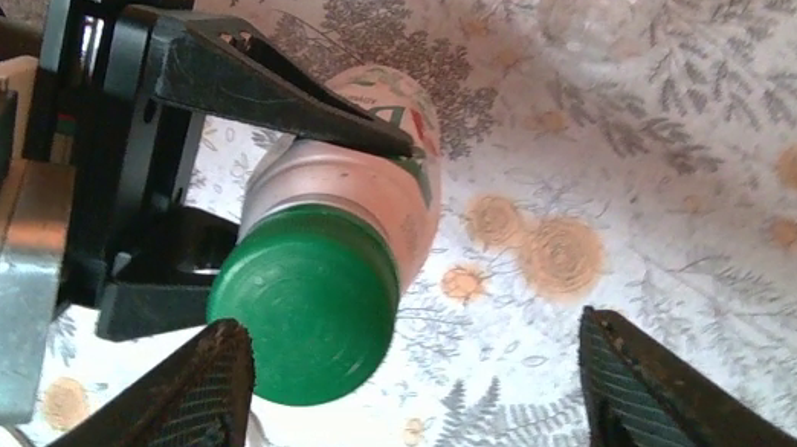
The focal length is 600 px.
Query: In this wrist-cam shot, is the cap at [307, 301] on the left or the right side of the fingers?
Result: left
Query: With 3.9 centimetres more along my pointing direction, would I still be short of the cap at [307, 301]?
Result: no
